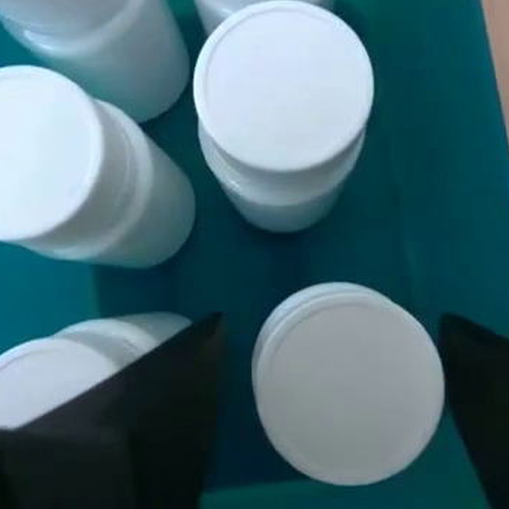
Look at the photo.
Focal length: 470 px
If we only count the gripper's forward direction, how far is the bottle located at (x=101, y=31) from the fingertips? [cm] Answer: Around 3 cm forward.
Is the bottle located at (x=101, y=31) sitting left or right of the fingertips? Answer: It's left for the bottle located at (x=101, y=31).
How much should the claw move across and up or down to aim at the cap located at (x=284, y=73)? [cm] Answer: That's 1 cm left and 6 cm up.
Where does the bottle located at (x=101, y=31) lie vertically with respect to the gripper's line of approach, according to the wrist camera? [cm] Answer: Roughly 7 cm up.
